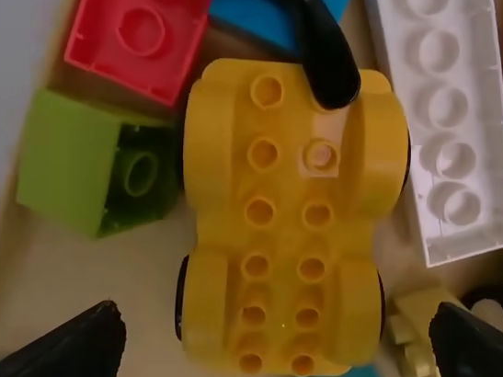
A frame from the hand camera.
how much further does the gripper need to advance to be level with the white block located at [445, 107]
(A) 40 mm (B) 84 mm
(A) 40 mm
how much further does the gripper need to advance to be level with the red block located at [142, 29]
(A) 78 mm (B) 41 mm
(B) 41 mm
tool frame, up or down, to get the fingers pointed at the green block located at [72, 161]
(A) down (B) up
(B) up
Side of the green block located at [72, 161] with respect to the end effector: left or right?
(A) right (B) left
(B) left
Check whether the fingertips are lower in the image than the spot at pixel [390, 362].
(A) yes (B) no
(B) no
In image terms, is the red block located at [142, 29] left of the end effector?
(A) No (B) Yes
(B) Yes
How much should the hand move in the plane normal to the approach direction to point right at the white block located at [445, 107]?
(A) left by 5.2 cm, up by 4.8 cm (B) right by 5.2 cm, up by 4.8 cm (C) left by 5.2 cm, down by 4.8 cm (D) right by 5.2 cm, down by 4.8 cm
(B) right by 5.2 cm, up by 4.8 cm
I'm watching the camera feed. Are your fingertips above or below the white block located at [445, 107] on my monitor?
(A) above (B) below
(B) below
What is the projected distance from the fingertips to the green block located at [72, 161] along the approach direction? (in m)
0.016 m
